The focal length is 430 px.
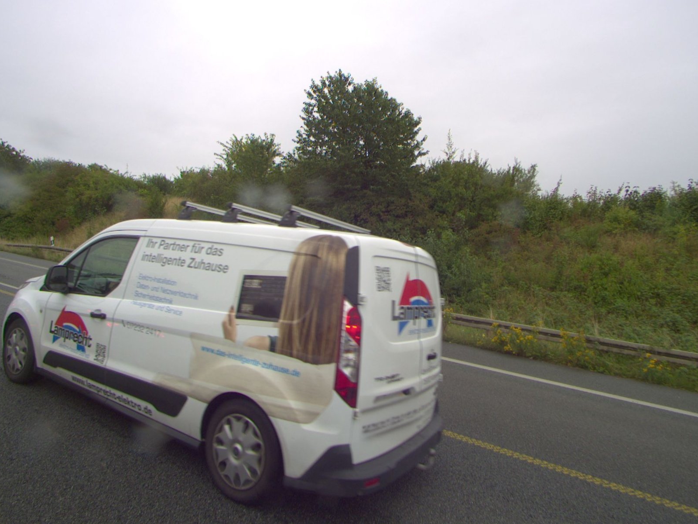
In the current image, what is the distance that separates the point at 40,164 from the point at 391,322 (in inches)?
2206

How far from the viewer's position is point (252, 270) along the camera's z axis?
114 inches

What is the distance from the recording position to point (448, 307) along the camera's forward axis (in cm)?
307

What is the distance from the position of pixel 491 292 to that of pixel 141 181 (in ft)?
116

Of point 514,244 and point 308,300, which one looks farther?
point 514,244

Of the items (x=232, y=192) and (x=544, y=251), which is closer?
(x=544, y=251)

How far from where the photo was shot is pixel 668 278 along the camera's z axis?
602 inches

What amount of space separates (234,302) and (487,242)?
61.9 feet

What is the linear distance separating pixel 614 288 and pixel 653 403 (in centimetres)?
839

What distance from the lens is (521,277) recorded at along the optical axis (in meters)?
17.0

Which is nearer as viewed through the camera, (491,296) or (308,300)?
(308,300)

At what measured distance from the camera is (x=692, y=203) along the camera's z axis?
18091 mm

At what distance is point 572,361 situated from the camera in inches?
416

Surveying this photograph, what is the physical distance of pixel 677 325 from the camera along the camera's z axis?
13.3 metres

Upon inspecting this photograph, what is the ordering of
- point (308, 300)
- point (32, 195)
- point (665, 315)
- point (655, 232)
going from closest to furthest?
point (308, 300) → point (665, 315) → point (655, 232) → point (32, 195)

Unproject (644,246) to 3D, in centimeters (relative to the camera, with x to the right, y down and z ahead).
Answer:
(1142, -56, 1672)

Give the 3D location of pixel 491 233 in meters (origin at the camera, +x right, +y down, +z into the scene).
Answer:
(6.29, -1.21, 19.09)

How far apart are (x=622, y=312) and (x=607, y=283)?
1.39 meters

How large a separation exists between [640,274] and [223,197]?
2238 centimetres

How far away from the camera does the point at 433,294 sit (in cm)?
284

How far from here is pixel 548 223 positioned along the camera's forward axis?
800 inches

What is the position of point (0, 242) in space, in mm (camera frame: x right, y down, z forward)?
(-24008, -1294, 29575)

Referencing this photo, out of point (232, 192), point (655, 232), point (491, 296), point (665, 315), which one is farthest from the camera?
point (232, 192)
